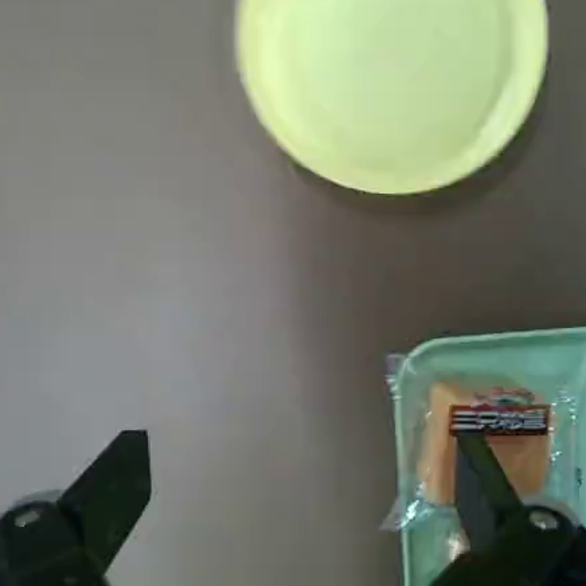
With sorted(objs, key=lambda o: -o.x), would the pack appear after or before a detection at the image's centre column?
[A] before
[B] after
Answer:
[A] before
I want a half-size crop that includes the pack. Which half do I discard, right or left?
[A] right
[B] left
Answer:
[B] left
